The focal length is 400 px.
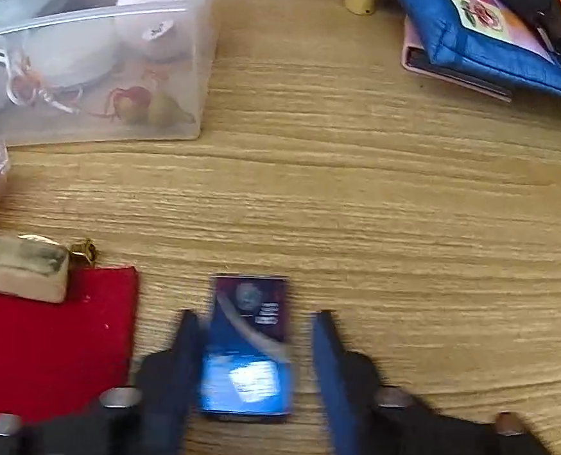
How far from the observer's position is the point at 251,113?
20.7cm

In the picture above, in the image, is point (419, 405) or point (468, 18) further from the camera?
point (468, 18)

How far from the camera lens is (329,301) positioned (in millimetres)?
139

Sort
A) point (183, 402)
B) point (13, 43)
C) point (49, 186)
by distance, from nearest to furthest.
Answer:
point (183, 402) → point (13, 43) → point (49, 186)

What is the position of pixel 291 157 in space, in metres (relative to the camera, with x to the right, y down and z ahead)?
(0.005, -0.033, 0.185)

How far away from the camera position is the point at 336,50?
261 millimetres

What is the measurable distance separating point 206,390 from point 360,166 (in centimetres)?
12.3

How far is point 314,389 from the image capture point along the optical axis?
0.118m

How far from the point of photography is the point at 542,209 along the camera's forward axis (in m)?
0.174

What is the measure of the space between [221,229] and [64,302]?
0.219 feet

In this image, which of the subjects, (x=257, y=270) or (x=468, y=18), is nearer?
(x=257, y=270)

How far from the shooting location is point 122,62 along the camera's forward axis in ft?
0.493

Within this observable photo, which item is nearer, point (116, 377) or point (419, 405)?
point (419, 405)

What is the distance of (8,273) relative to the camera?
0.109 metres

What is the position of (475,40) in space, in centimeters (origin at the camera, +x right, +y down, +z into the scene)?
(10.9, -10.2, 18.2)

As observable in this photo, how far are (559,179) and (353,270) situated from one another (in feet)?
0.491

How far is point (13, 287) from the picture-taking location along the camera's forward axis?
0.361 ft

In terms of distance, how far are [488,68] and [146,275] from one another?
0.662ft

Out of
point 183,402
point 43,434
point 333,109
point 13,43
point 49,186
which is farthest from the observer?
point 333,109

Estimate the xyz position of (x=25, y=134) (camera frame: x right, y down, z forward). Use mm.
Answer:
(-137, -51, 179)

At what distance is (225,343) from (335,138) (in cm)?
12.2

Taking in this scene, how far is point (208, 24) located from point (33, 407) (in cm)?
18.5

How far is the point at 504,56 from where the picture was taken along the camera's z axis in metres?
0.184
